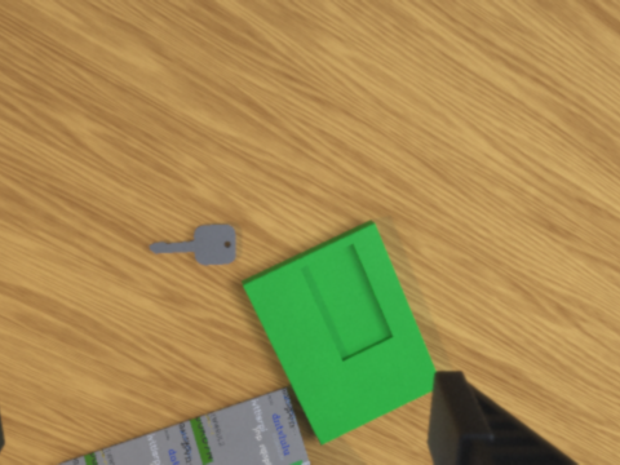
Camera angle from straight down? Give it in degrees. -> 17
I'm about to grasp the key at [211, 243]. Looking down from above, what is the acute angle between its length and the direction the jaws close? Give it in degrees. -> 1
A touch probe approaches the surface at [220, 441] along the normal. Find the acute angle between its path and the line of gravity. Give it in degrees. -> 21
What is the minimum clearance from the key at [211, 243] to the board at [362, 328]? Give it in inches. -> 0.5
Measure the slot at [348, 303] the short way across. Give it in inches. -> 1.4
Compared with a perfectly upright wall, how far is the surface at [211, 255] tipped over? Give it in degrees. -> 90
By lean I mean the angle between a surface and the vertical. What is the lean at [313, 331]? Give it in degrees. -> 90
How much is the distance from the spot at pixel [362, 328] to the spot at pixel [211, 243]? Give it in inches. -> 4.3
